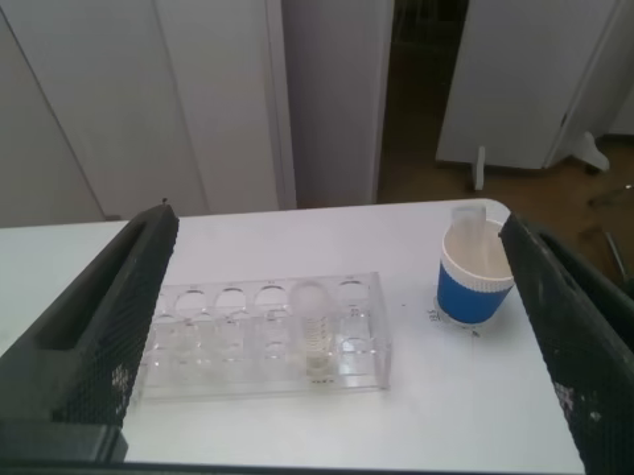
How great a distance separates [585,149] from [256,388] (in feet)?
5.716

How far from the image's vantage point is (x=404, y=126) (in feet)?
6.482

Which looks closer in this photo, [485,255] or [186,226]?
[485,255]

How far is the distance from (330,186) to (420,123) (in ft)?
2.526

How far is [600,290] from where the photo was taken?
92 mm

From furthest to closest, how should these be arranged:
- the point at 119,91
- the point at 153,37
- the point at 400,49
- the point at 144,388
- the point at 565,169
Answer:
1. the point at 400,49
2. the point at 565,169
3. the point at 119,91
4. the point at 153,37
5. the point at 144,388

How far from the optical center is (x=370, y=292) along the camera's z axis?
38.2cm

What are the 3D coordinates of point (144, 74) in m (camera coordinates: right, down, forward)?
(-0.484, -0.457, 1.188)

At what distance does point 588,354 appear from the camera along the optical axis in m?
0.087

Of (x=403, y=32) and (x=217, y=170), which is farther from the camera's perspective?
(x=403, y=32)

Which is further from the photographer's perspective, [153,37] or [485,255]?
[153,37]

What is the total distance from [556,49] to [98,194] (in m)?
1.601

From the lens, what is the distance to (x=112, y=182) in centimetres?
147.9

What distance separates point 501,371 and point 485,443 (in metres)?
0.072

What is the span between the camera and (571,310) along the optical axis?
0.092m

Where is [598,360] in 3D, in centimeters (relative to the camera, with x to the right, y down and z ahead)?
(5.4, 2.4, 8.3)

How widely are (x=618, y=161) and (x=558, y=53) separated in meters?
0.648

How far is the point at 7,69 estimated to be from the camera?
1.152 metres

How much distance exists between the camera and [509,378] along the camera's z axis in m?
0.398

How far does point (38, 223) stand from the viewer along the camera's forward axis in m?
1.424

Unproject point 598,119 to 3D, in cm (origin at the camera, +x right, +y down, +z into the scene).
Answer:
(108.0, -45.3, 167.1)

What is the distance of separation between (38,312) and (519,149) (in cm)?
161.2

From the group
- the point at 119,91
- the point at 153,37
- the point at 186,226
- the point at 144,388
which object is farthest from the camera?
the point at 119,91
